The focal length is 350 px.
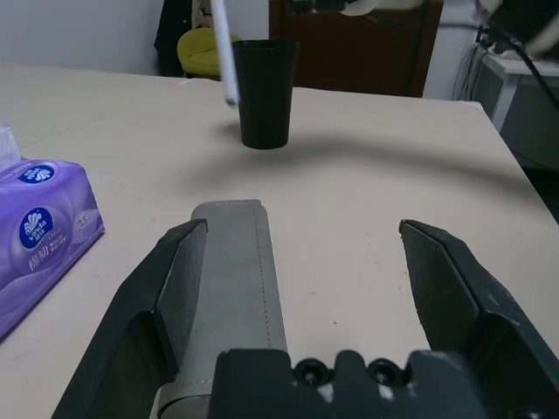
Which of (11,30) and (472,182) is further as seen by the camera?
(11,30)

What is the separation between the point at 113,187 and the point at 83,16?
1602 millimetres

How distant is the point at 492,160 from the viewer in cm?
40.8

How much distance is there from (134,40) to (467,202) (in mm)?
2035

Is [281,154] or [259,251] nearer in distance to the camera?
[259,251]

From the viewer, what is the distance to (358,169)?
1.265 ft

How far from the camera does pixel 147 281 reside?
84mm

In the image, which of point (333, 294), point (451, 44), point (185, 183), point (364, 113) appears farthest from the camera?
point (451, 44)

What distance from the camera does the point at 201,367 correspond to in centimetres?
15.6

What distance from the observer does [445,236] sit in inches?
3.91

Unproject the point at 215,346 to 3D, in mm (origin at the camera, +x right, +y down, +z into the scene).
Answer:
(-31, 65, 164)

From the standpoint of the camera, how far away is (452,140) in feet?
1.533

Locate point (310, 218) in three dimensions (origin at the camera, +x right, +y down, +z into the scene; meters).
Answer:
(0.026, 0.007, 0.301)

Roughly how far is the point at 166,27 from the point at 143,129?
1.799m

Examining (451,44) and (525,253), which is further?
(451,44)

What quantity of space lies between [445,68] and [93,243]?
2104 millimetres

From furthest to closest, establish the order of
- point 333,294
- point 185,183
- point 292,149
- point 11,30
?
point 11,30 > point 292,149 > point 185,183 > point 333,294

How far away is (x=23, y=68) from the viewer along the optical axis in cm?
86.8

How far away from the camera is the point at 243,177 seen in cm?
36.6

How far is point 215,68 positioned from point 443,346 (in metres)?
1.581

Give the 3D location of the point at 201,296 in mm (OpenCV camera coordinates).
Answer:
(-44, 48, 191)

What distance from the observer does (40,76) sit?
0.798m

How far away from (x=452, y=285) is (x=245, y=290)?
128mm
